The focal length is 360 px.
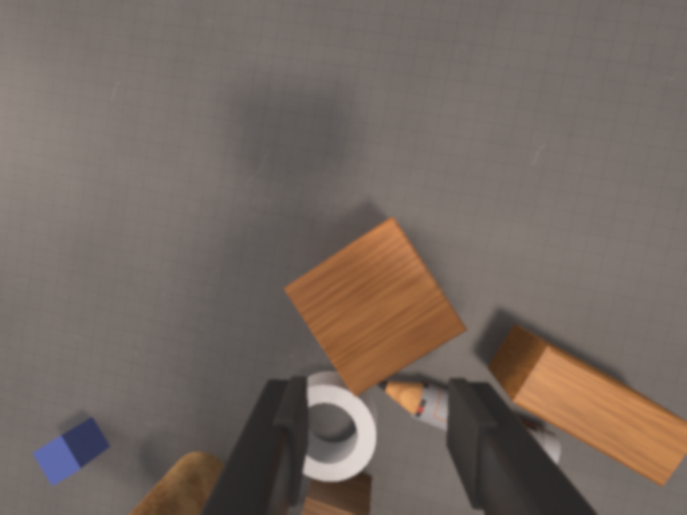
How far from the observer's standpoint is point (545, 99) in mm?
179

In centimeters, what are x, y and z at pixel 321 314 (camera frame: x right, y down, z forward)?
(-0.9, 2.3, 14.5)

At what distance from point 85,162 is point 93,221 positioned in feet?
0.114

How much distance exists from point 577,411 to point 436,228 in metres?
0.099

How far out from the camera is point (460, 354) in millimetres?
191

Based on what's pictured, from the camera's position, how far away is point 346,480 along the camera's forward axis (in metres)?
0.191

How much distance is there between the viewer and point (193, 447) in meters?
0.212

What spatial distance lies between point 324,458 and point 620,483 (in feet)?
0.500

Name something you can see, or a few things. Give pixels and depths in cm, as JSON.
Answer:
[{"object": "block", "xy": [589, 405], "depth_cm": 14.4}, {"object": "cube", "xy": [375, 307], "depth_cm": 14.2}]

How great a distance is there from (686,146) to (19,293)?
1.227 ft

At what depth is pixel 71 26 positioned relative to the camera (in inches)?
8.17

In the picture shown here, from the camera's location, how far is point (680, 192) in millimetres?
174

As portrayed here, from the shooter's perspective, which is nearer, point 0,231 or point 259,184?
point 259,184

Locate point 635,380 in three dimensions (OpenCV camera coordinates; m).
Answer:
(0.147, 0.062, 0.181)

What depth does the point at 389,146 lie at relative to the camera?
0.622 feet

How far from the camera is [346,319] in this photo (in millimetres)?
144

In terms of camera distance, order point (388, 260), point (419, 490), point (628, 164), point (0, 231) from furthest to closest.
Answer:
point (0, 231) → point (419, 490) → point (628, 164) → point (388, 260)

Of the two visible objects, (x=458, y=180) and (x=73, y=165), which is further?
(x=73, y=165)
